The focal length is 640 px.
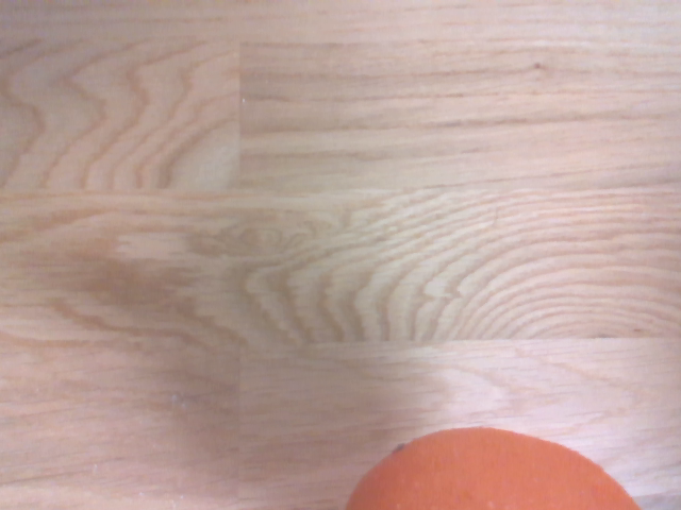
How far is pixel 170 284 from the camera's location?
0.195m

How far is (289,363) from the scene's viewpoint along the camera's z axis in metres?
0.197

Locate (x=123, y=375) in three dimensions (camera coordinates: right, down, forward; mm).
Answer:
(-65, 38, 194)

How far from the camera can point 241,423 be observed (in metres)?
0.197

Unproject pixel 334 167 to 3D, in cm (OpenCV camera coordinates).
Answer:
(-0.2, -2.5, 19.6)

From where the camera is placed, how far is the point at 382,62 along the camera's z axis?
19.6 cm

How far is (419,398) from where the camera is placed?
0.199 m

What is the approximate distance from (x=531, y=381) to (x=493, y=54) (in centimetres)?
10.1

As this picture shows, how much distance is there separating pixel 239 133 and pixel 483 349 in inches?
3.92

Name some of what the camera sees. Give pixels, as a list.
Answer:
- orange (495,472)

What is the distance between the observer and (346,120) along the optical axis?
196mm

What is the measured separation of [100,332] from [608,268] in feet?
0.511

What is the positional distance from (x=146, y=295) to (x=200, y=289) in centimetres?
1.6

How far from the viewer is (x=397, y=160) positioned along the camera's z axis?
197 millimetres

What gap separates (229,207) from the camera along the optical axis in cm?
19.5
